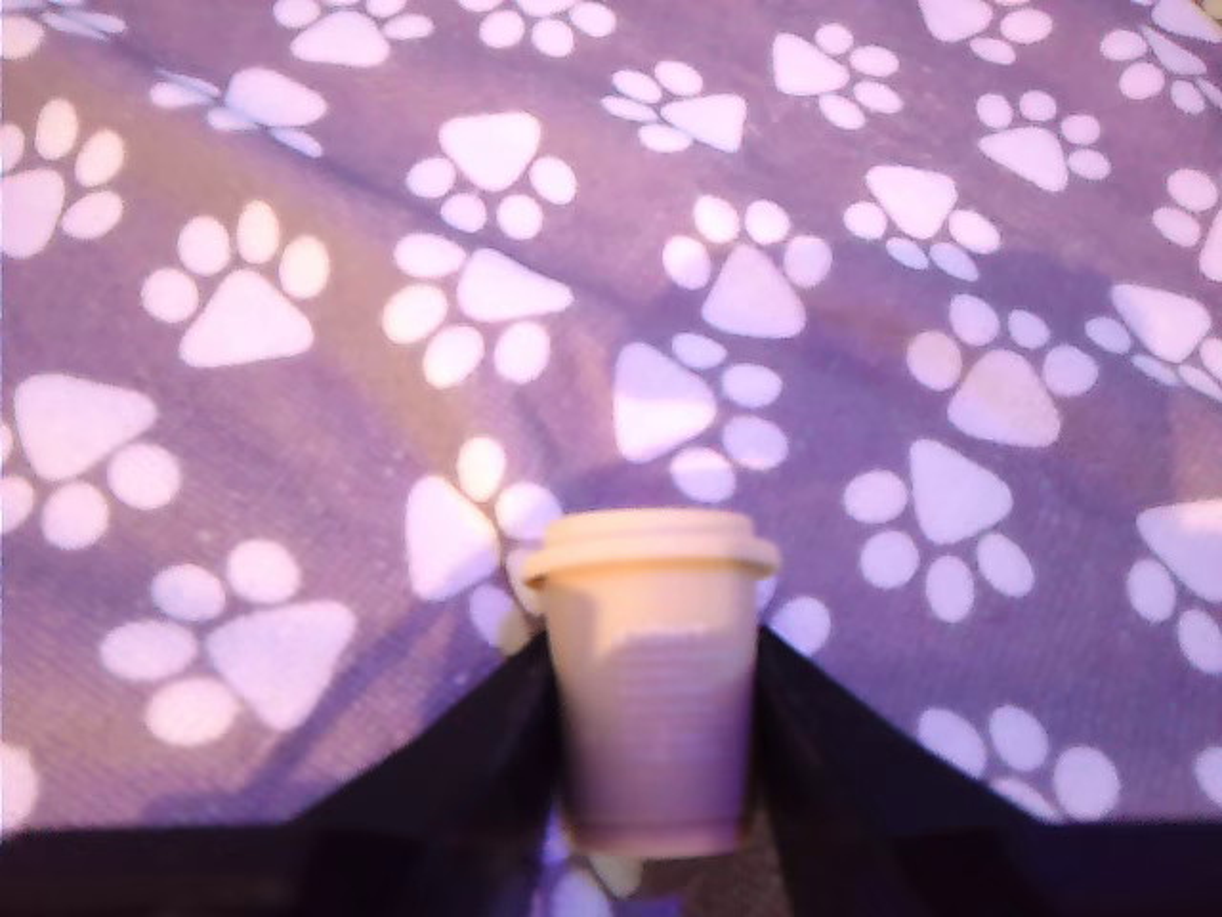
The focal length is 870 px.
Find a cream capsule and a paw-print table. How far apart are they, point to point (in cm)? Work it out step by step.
Cream capsule: pixel (650, 669), depth ≈ 10.5 cm
Paw-print table: pixel (287, 211), depth ≈ 16.4 cm
Gap in the image plane ≈ 9.8 cm
Depth gap = 16.4 − 10.5 = 5.9 cm
Total distance = √(gap in the image plane² + depth gap²) = √(9.8² + 5.9²) = 11.4 cm
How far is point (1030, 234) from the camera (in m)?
0.18
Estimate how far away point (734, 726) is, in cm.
10.8
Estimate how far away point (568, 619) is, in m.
0.11
